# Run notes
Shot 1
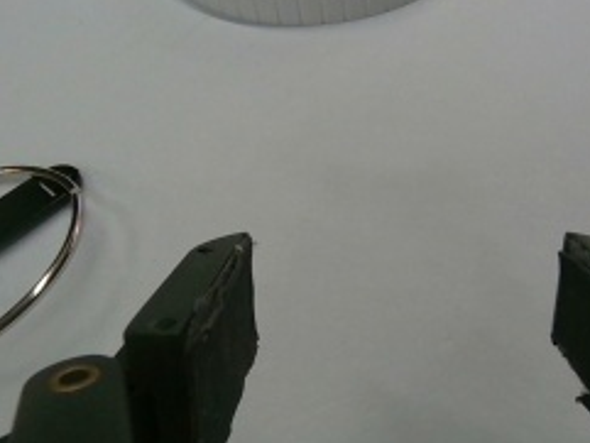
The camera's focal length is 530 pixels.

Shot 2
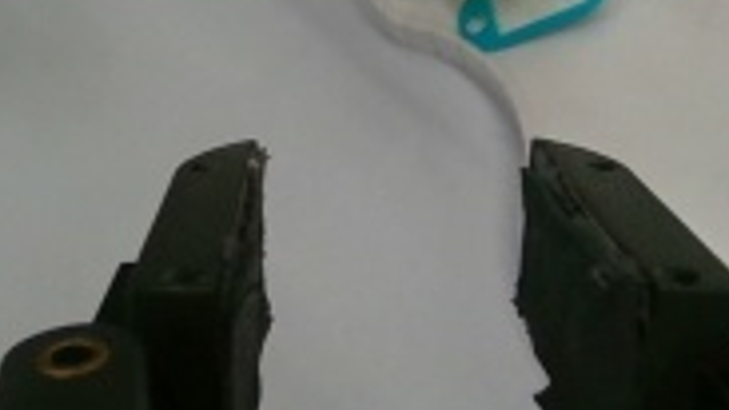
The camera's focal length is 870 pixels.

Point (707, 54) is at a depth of 26.2 centimetres.
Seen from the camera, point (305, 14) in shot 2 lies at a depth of 31.2 centimetres.
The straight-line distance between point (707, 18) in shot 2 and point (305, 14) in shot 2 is 13.5 centimetres.
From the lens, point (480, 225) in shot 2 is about 27.1 centimetres away.
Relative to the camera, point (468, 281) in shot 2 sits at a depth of 26.7 centimetres.
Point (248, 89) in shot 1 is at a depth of 23.1 centimetres.
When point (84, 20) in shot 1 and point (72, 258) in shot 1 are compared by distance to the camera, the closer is point (72, 258) in shot 1.
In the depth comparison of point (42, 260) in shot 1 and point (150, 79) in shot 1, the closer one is point (42, 260) in shot 1.
